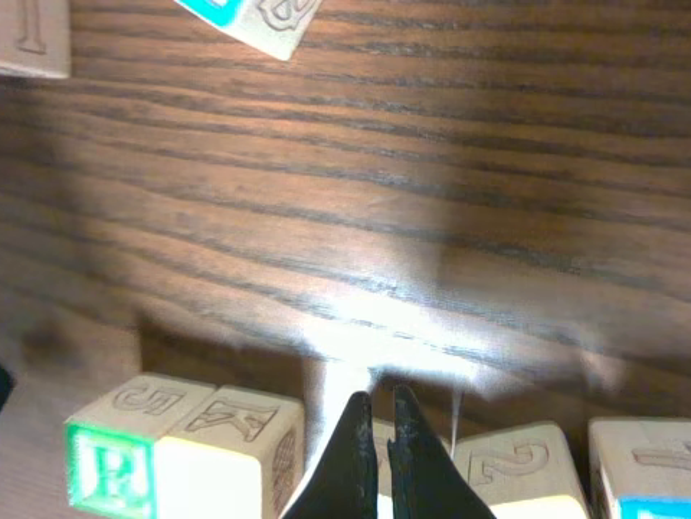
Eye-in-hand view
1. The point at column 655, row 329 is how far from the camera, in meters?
0.109 m
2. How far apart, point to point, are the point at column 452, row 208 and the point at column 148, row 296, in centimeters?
10.0 cm
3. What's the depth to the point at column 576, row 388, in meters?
0.118 m
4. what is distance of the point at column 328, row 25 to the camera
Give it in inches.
4.7 in
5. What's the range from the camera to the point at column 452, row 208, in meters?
0.119 m
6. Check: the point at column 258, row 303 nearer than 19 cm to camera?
Yes
